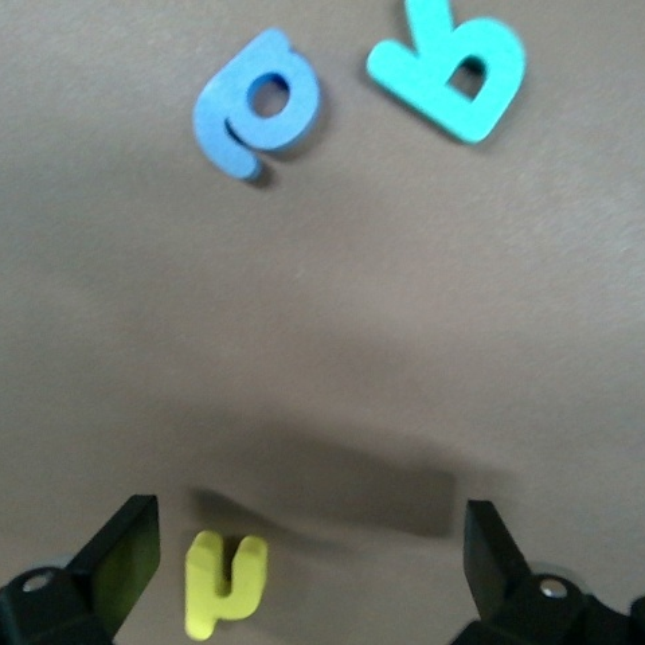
Going sideways from the left border of the picture to the small yellow hooked lowercase letter located at 214,597, would the path cross the teal uppercase letter located at 417,74's horizontal position?
a) yes
b) no
b)
If you ran np.fliplr on the photo, which side would the small yellow hooked lowercase letter located at 214,597 appear on, right or left?
a) right
b) left
a)
